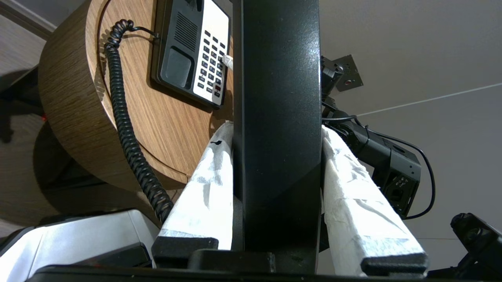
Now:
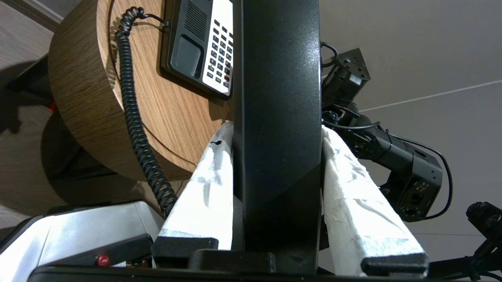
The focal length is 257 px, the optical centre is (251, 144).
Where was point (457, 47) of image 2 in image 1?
[446, 53]
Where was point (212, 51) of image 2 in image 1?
[203, 61]
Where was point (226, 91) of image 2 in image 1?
[218, 101]
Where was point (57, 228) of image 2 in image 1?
[48, 239]
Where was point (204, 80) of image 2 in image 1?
[194, 91]
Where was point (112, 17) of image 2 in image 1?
[101, 30]
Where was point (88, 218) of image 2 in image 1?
[80, 228]
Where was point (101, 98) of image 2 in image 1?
[90, 111]
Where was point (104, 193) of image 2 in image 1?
[98, 201]
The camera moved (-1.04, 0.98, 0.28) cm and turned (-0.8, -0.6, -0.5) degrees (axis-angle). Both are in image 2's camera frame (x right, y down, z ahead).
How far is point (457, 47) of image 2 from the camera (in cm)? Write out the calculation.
Match in image 1: (446, 53)
Lens distortion: small
With the camera's turn undone = (446, 53) rotated by (0.8, 0.6, 0.5) degrees = (452, 50)
Shift in x = 452 - 457 = -5 px, too small to triangulate
Depth by eye ~ 74.8 cm
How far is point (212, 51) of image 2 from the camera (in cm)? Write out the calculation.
Match in image 1: (203, 61)
Lens distortion: small
With the camera's turn undone = (203, 61) rotated by (0.8, 0.6, 0.5) degrees = (206, 57)
Shift in x = 206 - 212 = -6 px, too small to triangulate
Depth by eye ~ 44.0 cm
